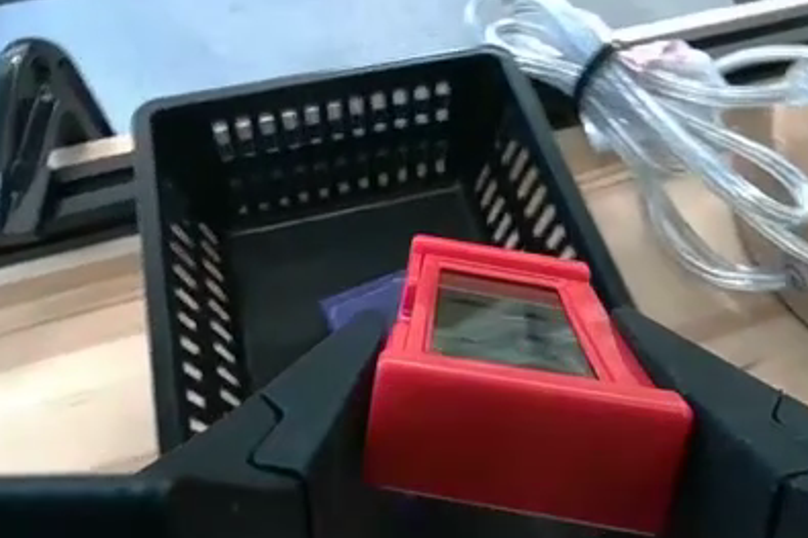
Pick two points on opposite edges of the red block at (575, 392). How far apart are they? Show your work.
Real span ≈ 3.5 cm
Edge pixels: (382, 356), (691, 414)
Apparent span = √((691 - 382)² + (414 - 356)²) = 314 px
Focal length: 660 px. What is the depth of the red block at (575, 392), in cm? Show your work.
Distance from the camera = focal length × real span / apparent span = 660 × 3.5 / 314 = 7.4 cm
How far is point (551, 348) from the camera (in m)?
0.083
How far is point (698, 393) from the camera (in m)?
0.075
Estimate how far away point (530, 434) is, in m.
0.071
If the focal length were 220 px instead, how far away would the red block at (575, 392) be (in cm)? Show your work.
Distance from the camera = focal length × real span / apparent span = 220 × 3.5 / 314 = 2.5 cm
